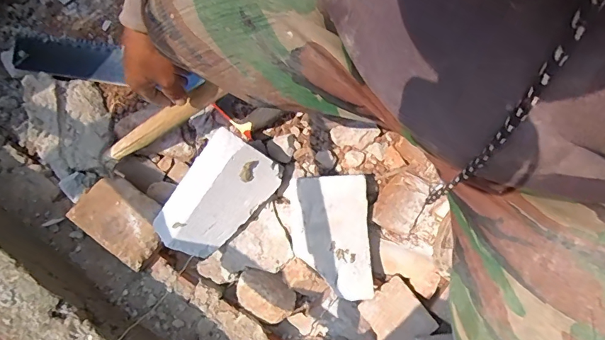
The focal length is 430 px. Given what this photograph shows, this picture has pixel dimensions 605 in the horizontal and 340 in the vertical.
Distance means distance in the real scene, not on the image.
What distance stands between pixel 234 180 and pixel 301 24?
32.0 centimetres

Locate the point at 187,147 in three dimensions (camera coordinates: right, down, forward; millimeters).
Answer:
(-211, -41, 783)

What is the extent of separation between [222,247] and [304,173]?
0.635 feet

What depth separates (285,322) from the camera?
775mm

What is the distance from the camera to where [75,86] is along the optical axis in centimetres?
78.8

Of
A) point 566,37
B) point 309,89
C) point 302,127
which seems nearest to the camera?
point 566,37

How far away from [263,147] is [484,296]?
0.511 meters

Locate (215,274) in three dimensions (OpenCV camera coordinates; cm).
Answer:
(-15.6, 18.8, 76.5)

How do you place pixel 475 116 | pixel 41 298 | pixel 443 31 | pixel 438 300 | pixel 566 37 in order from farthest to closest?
pixel 438 300, pixel 41 298, pixel 475 116, pixel 443 31, pixel 566 37

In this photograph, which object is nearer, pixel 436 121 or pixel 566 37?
pixel 566 37

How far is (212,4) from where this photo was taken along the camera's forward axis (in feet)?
1.266

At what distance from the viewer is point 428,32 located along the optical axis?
0.898 feet

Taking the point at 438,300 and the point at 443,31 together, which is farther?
the point at 438,300

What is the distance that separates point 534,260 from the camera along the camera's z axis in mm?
339

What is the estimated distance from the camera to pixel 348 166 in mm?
754

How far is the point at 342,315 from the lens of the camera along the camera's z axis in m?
0.730

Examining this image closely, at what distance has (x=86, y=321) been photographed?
571mm

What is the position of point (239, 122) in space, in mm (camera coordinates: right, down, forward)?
(-114, -86, 776)

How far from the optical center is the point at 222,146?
26.34 inches

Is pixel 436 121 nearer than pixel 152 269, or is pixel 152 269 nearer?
pixel 436 121

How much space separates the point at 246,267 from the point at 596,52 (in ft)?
2.068

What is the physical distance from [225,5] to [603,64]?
0.302 m

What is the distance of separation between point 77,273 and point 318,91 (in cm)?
53.3
